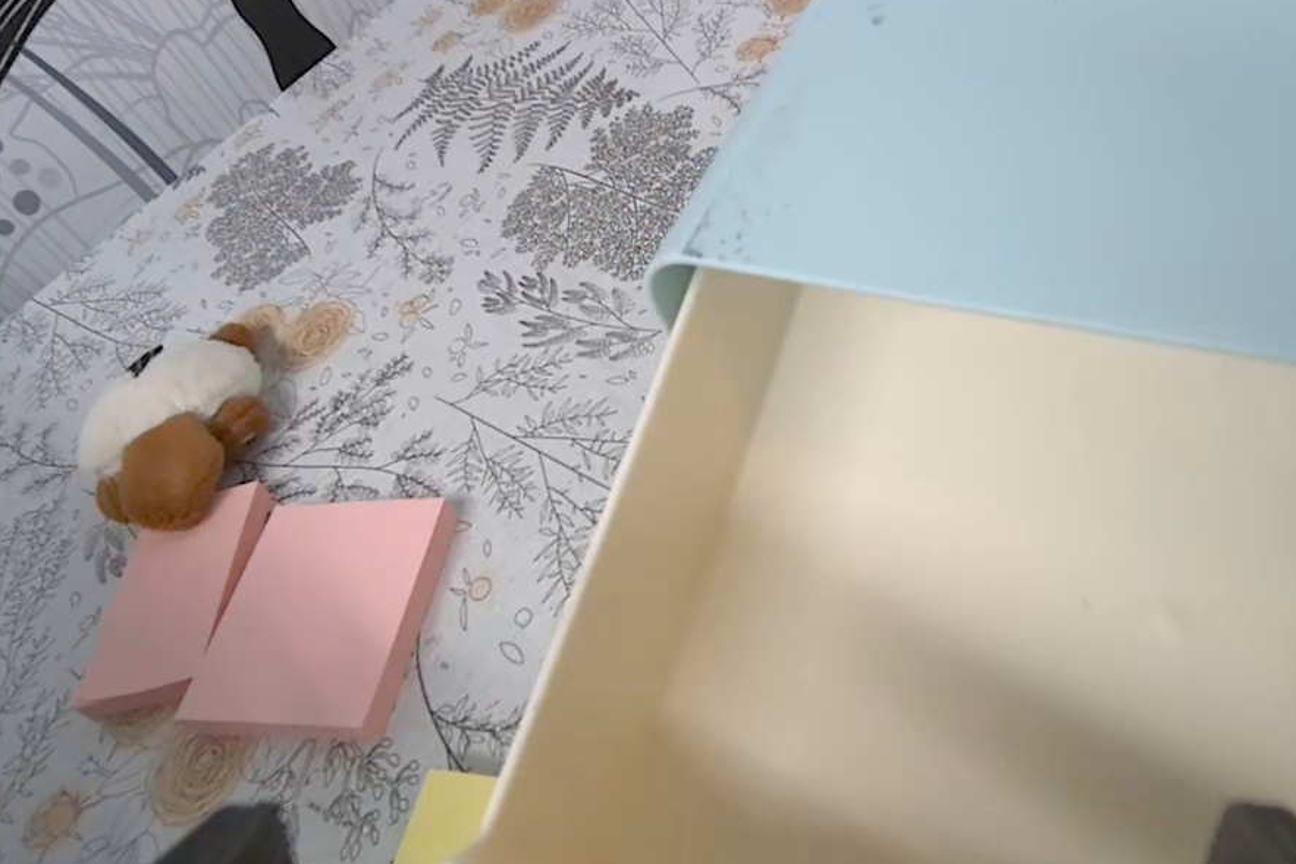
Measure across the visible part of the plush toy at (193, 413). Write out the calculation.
Real size ≈ 5.7 cm
Opposite edges: (130, 367), (244, 450)
Size in pixels = sqrt((244 - 130)^2 + (450 - 367)^2) = 141 px
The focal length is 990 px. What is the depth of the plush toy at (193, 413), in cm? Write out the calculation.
Distance = focal length * real size / size in pixels = 990 * 5.7 / 141 = 40.0 cm
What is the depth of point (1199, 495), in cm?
15.7
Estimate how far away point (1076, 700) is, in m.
0.148
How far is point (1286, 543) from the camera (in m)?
0.149
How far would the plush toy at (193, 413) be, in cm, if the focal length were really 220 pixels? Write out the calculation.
Distance = focal length * real size / size in pixels = 220 * 5.7 / 141 = 8.9 cm
